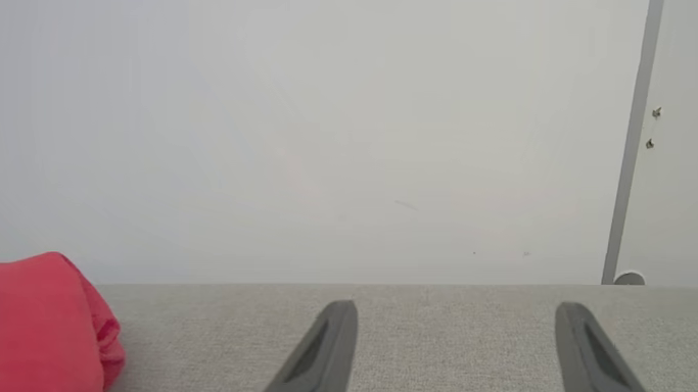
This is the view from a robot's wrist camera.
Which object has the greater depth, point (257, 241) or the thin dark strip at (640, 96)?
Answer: point (257, 241)
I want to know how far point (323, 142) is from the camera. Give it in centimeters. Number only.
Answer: 58.9
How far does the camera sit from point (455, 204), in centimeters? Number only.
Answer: 58.7
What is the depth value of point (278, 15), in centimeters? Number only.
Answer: 55.4
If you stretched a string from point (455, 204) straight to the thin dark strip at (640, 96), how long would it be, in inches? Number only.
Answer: 9.6
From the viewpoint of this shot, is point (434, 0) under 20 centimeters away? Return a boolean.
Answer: false
